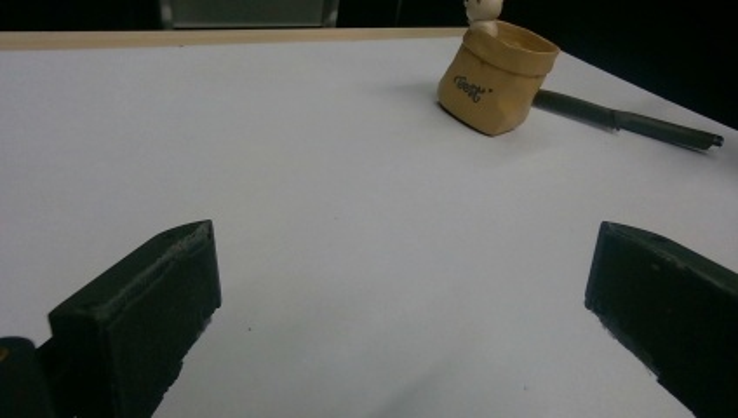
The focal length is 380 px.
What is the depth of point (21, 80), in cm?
26.1
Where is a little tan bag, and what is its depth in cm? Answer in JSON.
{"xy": [489, 82], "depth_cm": 31.2}
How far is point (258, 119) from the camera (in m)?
0.285
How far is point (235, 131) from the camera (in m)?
0.267
